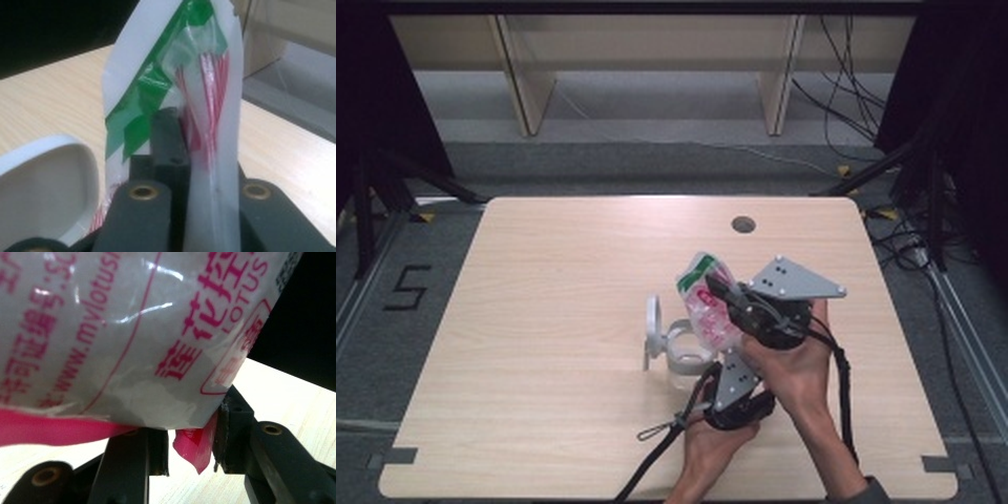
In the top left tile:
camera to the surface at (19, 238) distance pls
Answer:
0.174 m
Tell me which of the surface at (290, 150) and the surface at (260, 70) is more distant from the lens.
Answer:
The surface at (260, 70)
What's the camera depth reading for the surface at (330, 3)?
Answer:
1.601 m
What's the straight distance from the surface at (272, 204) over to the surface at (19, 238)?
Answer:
0.147 m
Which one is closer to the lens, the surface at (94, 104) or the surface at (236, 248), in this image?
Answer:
The surface at (236, 248)
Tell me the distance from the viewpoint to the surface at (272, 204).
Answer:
0.070 m
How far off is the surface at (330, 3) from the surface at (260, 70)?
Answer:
0.726 m
